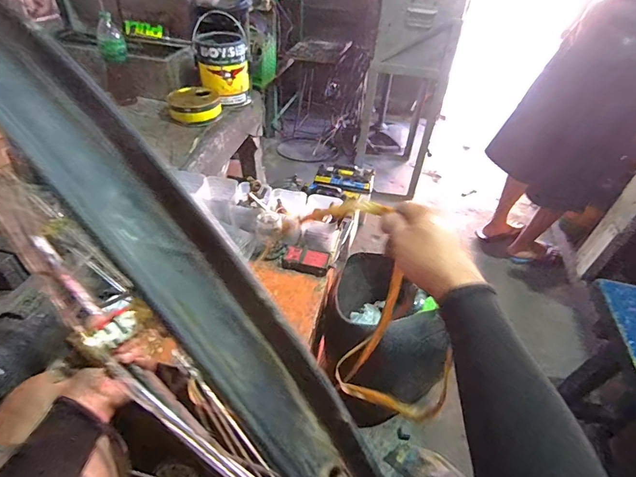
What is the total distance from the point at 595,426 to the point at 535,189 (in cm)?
83.8

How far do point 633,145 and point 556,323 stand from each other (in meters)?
0.678

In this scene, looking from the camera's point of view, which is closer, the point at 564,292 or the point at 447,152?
the point at 564,292

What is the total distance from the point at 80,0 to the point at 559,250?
2187 mm

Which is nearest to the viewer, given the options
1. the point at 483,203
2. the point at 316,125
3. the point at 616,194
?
the point at 616,194

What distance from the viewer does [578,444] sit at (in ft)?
0.985

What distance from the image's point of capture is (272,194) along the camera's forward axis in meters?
0.955

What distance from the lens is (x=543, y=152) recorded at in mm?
1396

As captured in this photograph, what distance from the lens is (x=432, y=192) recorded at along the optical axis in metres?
2.016

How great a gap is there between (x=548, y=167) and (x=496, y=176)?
797 millimetres

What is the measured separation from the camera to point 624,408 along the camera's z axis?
1026 millimetres

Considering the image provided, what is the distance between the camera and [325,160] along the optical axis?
222.7cm

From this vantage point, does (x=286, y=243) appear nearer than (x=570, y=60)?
Yes

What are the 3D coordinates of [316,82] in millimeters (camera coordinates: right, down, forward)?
(-8, -941, 2297)

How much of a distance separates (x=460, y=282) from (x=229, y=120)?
1.126m

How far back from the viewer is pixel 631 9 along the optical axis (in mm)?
1038

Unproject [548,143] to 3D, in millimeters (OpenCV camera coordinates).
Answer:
(838, -345, 1370)

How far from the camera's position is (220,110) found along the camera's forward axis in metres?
1.278

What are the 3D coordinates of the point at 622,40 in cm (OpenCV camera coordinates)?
(86.6, -56.4, 106.9)

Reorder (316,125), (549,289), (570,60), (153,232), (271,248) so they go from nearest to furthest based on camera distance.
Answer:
(153,232)
(271,248)
(570,60)
(549,289)
(316,125)

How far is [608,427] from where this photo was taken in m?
1.066

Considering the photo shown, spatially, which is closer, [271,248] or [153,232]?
[153,232]

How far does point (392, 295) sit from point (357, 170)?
126.1 centimetres
